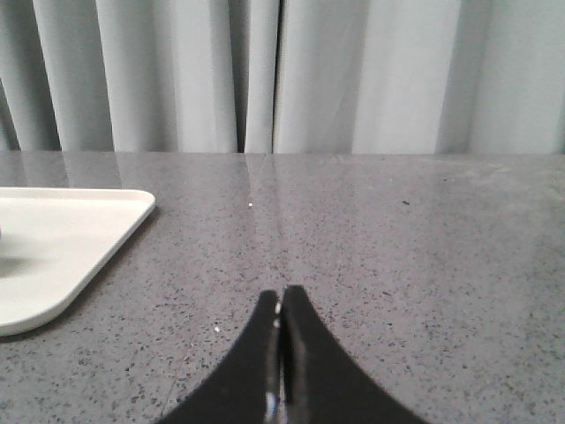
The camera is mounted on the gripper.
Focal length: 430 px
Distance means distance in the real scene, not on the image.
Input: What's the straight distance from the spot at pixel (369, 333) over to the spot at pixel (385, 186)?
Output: They're about 265 mm apart.
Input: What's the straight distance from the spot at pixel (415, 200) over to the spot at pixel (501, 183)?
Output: They're about 124 mm apart.
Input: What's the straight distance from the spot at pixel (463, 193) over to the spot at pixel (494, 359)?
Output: They're about 265 mm apart.
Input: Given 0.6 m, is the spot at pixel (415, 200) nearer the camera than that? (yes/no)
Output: yes
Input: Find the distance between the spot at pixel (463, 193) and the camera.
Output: That's 475 mm.
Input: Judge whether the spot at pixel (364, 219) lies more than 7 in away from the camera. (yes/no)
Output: yes
